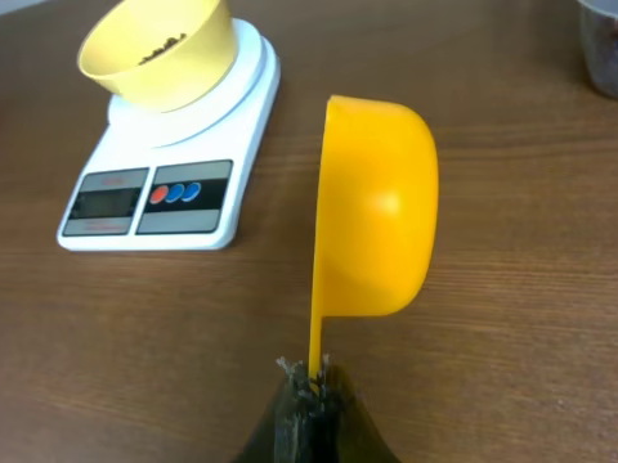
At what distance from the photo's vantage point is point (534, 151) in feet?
0.771

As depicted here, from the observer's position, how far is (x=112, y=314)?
0.282m

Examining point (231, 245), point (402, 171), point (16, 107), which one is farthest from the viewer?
point (16, 107)

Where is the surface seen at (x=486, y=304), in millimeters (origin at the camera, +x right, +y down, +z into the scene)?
(86, 35, 200)

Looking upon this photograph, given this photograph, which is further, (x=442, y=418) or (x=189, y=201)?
(x=189, y=201)

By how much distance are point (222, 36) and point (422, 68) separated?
5.76 inches

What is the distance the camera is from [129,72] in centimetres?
27.2

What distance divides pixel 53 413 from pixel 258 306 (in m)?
0.142

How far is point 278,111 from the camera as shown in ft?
1.101

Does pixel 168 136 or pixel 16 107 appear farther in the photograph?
pixel 16 107

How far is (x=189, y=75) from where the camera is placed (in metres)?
0.289

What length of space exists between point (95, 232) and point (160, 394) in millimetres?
137

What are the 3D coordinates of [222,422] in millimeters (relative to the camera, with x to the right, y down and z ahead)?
(-45, 99, 216)

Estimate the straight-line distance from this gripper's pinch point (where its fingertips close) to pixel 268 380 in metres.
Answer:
0.134

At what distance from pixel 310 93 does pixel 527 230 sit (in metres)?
0.199

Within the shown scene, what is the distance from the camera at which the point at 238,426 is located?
21.2cm

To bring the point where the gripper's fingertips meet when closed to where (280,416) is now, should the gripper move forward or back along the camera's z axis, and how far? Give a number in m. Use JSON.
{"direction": "back", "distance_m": 0.027}

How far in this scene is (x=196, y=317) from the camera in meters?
0.257

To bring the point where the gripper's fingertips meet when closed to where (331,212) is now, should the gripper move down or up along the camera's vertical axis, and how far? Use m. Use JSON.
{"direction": "up", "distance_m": 0.039}

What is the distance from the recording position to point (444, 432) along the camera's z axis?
0.178 meters

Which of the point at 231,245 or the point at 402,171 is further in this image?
the point at 231,245

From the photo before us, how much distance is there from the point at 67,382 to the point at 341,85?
0.281 metres

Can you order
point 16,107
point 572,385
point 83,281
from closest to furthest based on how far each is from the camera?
1. point 572,385
2. point 83,281
3. point 16,107

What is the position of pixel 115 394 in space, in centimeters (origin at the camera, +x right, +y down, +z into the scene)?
(-11.4, 9.6, 24.8)

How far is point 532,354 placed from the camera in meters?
0.182

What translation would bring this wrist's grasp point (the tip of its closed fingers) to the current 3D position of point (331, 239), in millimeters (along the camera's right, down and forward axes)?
(2, -33, 1)
